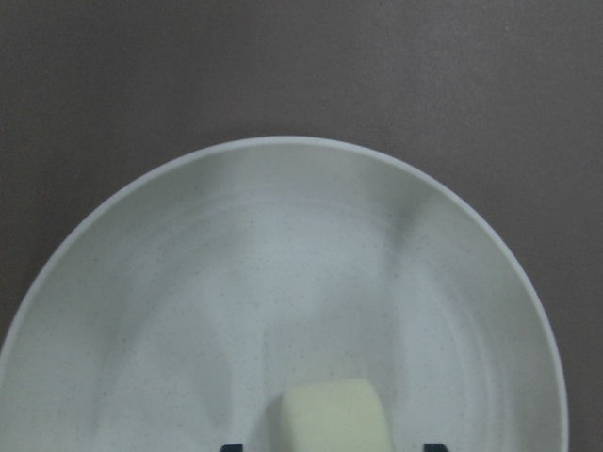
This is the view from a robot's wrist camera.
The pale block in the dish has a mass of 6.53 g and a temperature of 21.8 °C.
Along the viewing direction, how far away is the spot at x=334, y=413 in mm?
About 157 millimeters.
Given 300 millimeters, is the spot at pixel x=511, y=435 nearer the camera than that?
yes
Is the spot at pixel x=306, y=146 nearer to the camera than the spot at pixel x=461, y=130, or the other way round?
The spot at pixel x=306, y=146 is nearer the lens.
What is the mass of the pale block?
The pale block has a mass of 6.53 g.
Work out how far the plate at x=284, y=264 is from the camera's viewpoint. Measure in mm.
I'd say 177 millimeters.
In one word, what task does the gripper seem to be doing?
Grasping
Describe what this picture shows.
A pale block-shaped object sits in a round, whitish dish on a dark surface, with two small dark tips at the bottom edge of the view.
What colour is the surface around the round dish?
The surface is dark grey.
